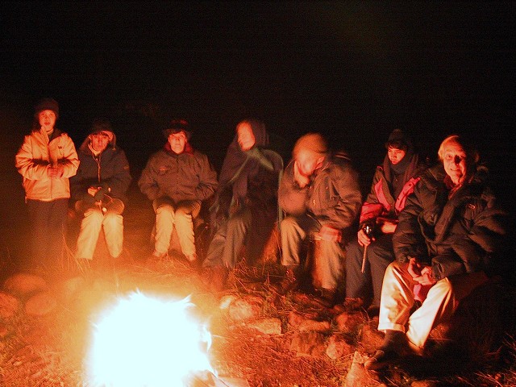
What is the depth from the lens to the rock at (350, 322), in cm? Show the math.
Opposite edges: (335, 321), (366, 321)
Physical span parallel to the image plane ≈ 26.0 cm
Span in the image = 366 - 335 = 31 px
Focal length ≈ 490 px
Depth = focal length * physical span / span in the image = 490 * 26.0 / 31 = 411.0 cm
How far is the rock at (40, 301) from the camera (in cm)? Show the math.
Opposite edges: (25, 310), (56, 298)
Physical span parallel to the image plane ≈ 32.1 cm
Span in the image = sqrt((56 - 25)^2 + (310 - 298)^2) = 33 px
Depth = focal length * physical span / span in the image = 490 * 32.1 / 33 = 476.6 cm
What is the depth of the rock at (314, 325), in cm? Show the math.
Opposite edges: (298, 326), (330, 327)
Physical span parallel to the image plane ≈ 27.3 cm
Span in the image = sqrt((330 - 298)^2 + (327 - 326)^2) = 32 px
Depth = focal length * physical span / span in the image = 490 * 27.3 / 32 = 418.0 cm
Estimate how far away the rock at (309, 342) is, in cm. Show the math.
Opposite edges: (289, 345), (325, 345)
Physical span parallel to the image plane ≈ 29.5 cm
Span in the image = 325 - 289 = 36 px
Depth = focal length * physical span / span in the image = 490 * 29.5 / 36 = 401.5 cm
